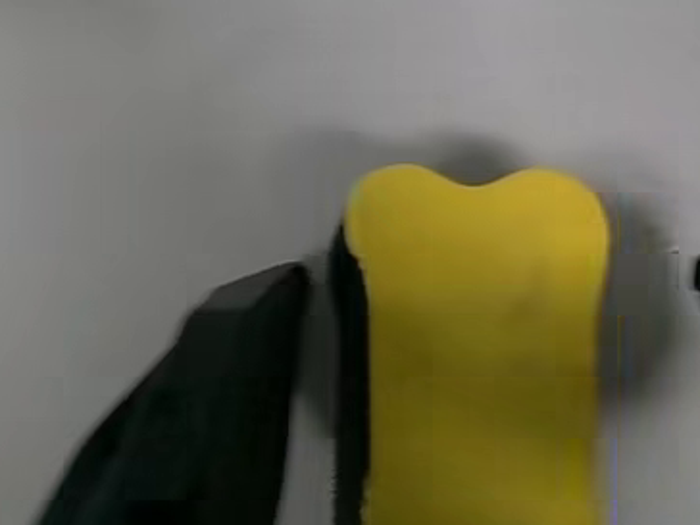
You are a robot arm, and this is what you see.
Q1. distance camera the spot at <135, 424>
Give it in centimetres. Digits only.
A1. 7.1

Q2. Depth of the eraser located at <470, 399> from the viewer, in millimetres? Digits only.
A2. 90

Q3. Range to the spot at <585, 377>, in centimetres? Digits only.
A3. 9.2

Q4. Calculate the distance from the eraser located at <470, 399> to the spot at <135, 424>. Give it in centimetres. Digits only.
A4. 3.8

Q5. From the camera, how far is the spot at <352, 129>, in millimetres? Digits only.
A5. 112

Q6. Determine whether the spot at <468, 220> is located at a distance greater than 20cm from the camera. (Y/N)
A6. N.

